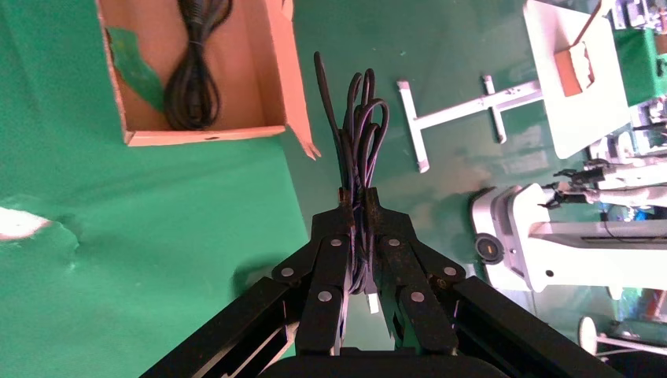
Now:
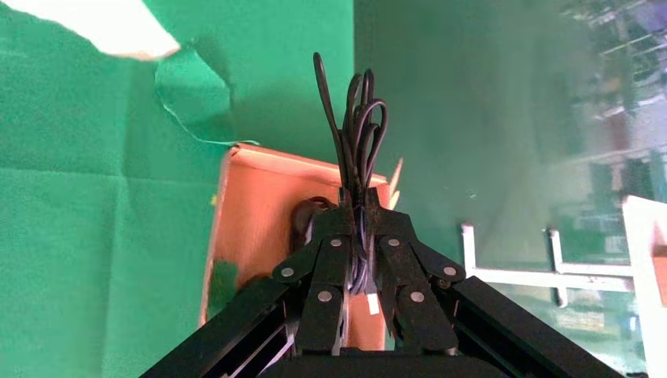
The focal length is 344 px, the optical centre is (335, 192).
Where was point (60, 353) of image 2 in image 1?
[10, 114]
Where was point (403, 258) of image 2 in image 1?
on the gripper
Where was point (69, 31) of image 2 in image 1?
out of view
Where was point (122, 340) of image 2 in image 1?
[62, 107]
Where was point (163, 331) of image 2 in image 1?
[98, 102]
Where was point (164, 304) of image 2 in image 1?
[91, 80]
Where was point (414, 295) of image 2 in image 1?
on the gripper
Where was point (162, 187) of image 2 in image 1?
out of view
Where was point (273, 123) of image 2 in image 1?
out of view
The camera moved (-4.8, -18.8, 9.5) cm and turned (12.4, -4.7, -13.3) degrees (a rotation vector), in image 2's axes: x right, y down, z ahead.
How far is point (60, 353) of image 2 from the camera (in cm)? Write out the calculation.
In image 1: (10, 114)
Lens distortion: small
With the camera's turn undone = (10, 114) rotated by (-12.4, 4.7, 13.3) degrees = (87, 130)
Disparity in y = 130 - 353 = -223 px
Pixels from centre = 130 - 192 = -62 px
Depth = (focal length * move down - pixels from centre * move ahead) / disparity = (344 * (-18.8) - (-62) * 9.5) / (-223) = (-6467.2 - (-589)) / (-223) = -5878.2 / (-223) = 26.4 cm
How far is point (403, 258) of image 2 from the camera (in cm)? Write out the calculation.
In image 1: it moves with the camera, so can't triangulate
Depth by eye: about 10.6 cm
